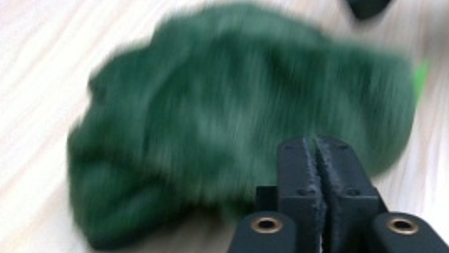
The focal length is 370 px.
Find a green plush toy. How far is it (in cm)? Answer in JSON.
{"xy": [242, 81], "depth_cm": 15.3}
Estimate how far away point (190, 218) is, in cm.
18.9
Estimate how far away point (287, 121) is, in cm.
15.3
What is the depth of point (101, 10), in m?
0.306
